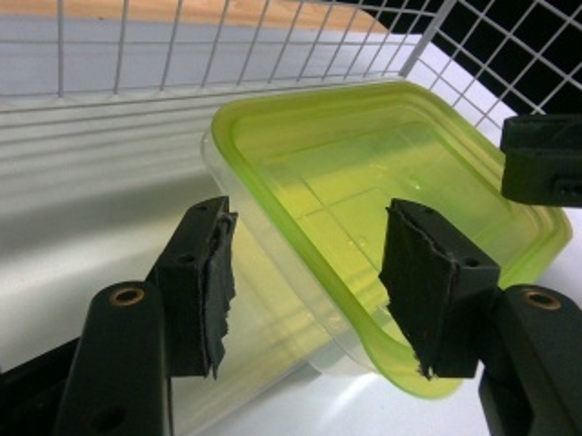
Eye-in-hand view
Give me the range from the camera to the box at (x=361, y=208). (in cm) Digits only.
Answer:
18.3
Need depth of pixel (x=550, y=318) from the camera. (in cm) Digits only.
Answer:
6.3
What depth would a depth sensor at the camera report for pixel (x=26, y=306)? (in cm) Digits only.
Answer:
11.9
Give me the depth of pixel (x=499, y=113). (in cm) Digits only.
Answer:
40.9
How long would a straight line from the box at (x=361, y=208) to pixel (x=550, y=318) be? (in cm) Digits only.
Answer:
12.2
Work out how far pixel (x=184, y=126) is from the camera's viewpoint. (in cm) Digits only.
Answer:
20.1
How far away from the viewer does pixel (x=368, y=244) sit? (in cm) Digits only.
Answer:
17.4
Of pixel (x=75, y=169) and pixel (x=530, y=295), which one is farther from the camera?
Answer:
pixel (x=75, y=169)
